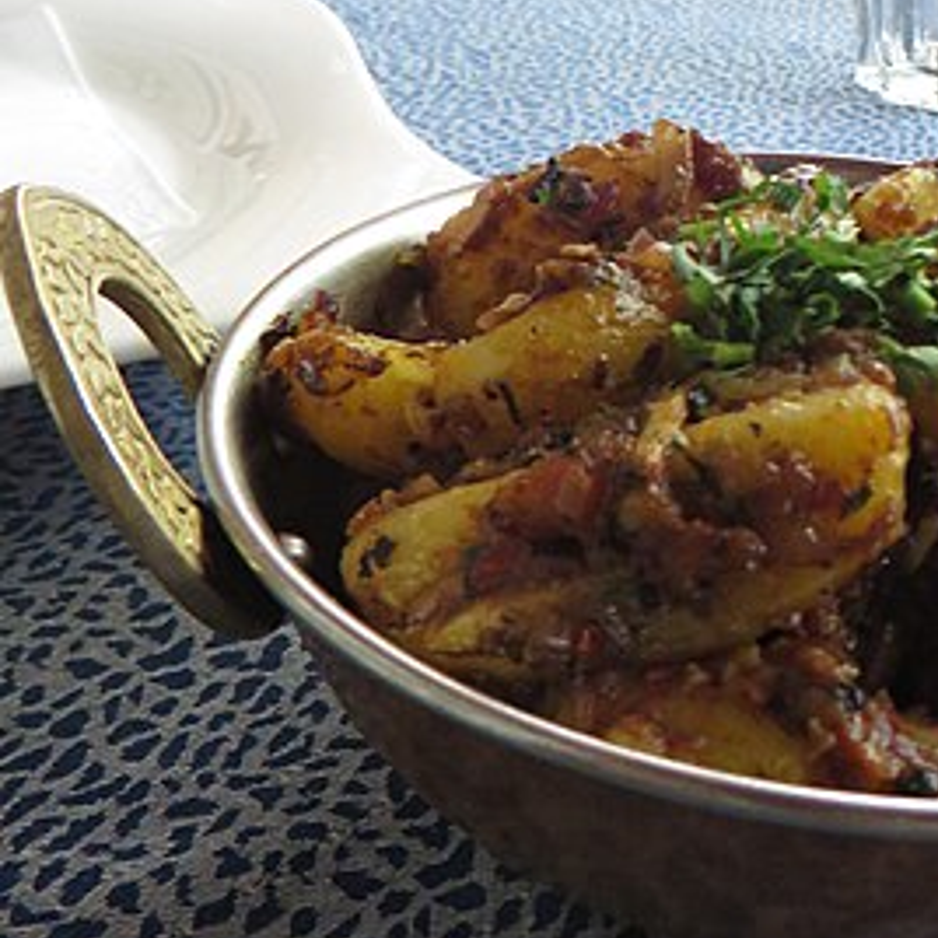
- Find the depth of the chopped green cilantro garnish.
- 31.7 centimeters
- How far away from the viewer does the potato wedge near (638, 540) sit?
- 28.9 centimeters
- what's the real distance the potato wedge near (638, 540) to the cooked potato dish near (841, 481)
- 2.5 centimeters
- The metal bowl rim or the surface at (908, 659): which one is farther away from the camera?
- the surface at (908, 659)
- Compute the depth of the surface at (848, 824) in camera coordinates.
- 25.3 centimeters
